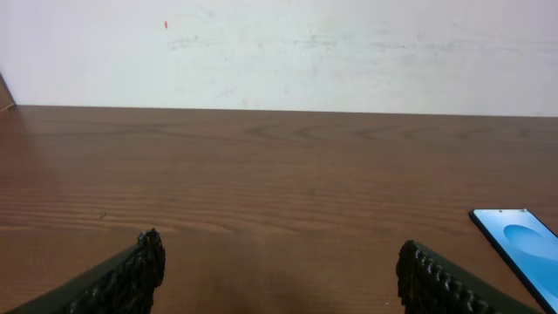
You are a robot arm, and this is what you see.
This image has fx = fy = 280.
* **remaining end effector advance to the phone near x=521, y=239 (centimeters):** 16.4
* **the phone near x=521, y=239 lateral offset from jaws (centimeters; use signs: + is left):** -26.2
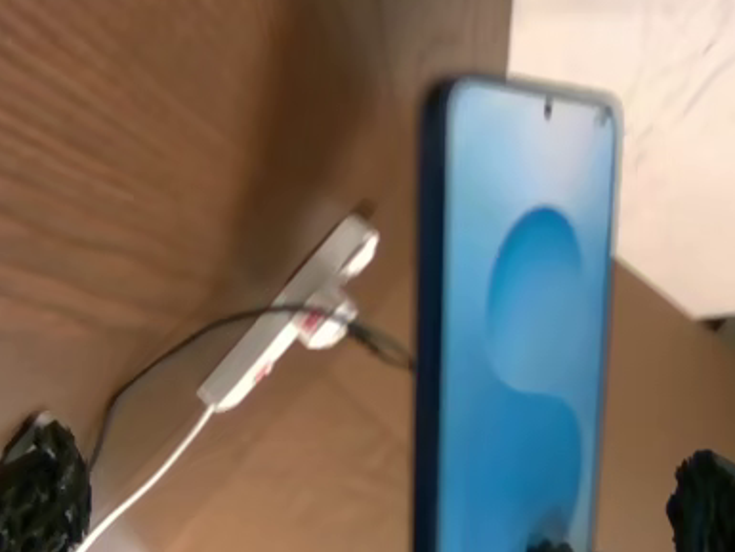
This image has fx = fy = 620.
* **remaining end effector advance to the phone near x=520, y=140 (centimeters):** 5.7
* **the phone near x=520, y=140 lateral offset from jaws (centimeters; count left as positive):** -2.9
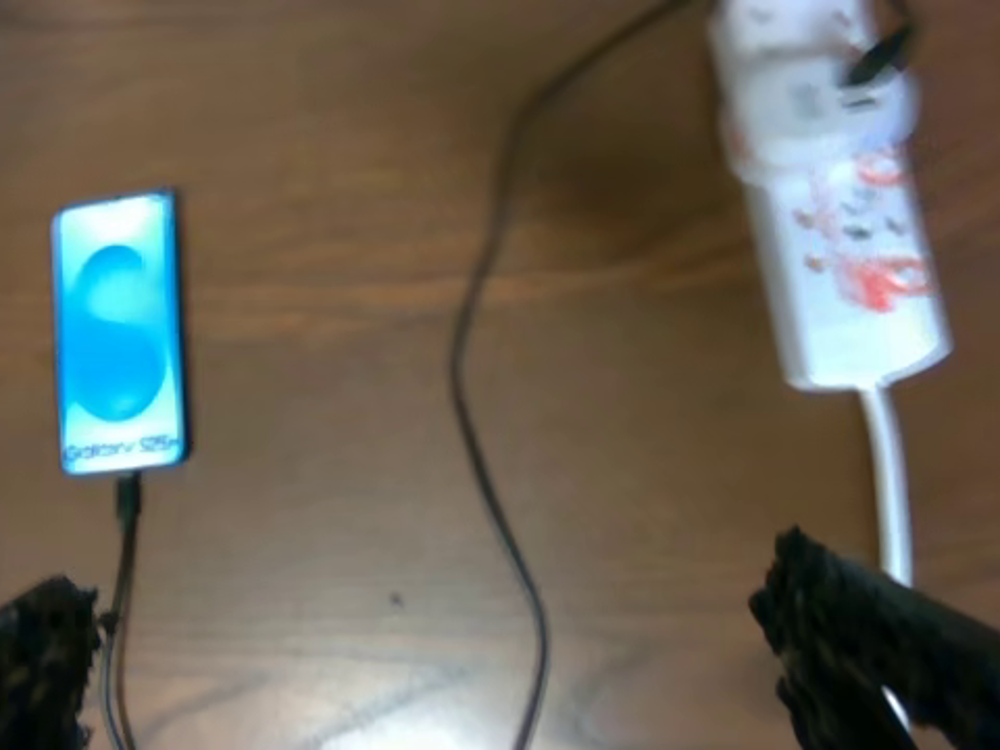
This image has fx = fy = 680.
* **remaining end effector advance to the phone near x=113, y=236 (centimeters):** 30.6
* **the phone near x=113, y=236 lateral offset from jaws (centimeters; use signs: + is left):** +16.6
